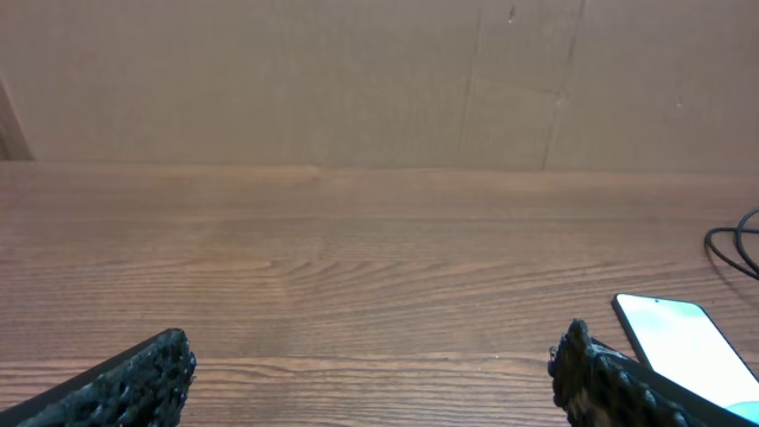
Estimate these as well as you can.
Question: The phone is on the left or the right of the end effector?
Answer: right

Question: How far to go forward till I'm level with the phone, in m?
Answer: 0.161

